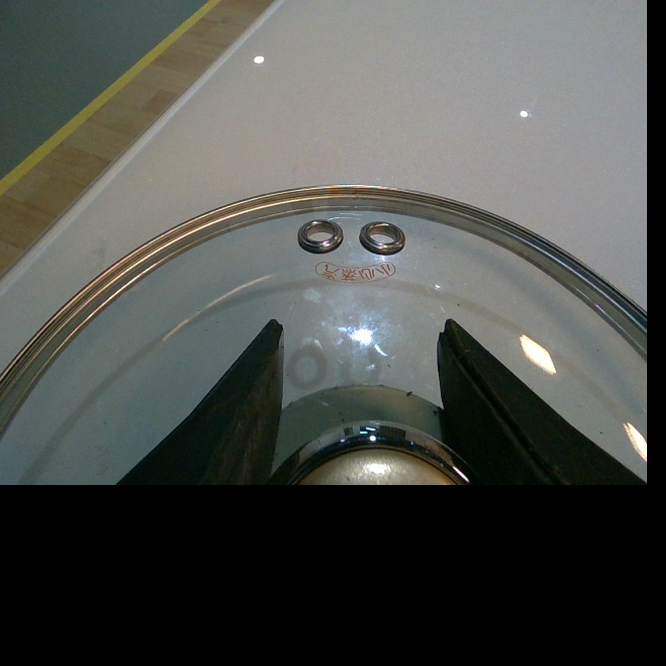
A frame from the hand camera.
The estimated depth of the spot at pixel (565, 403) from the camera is fourteen centimetres.
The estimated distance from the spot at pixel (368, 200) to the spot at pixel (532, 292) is eight centimetres.
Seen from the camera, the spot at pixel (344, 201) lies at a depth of seventeen centimetres.
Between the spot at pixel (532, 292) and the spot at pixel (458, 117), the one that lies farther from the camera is the spot at pixel (458, 117).
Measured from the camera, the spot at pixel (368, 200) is seventeen centimetres away.
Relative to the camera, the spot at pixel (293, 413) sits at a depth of nine centimetres.
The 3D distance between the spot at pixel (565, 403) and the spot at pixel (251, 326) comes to twelve centimetres.
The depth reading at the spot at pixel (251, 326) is seventeen centimetres.
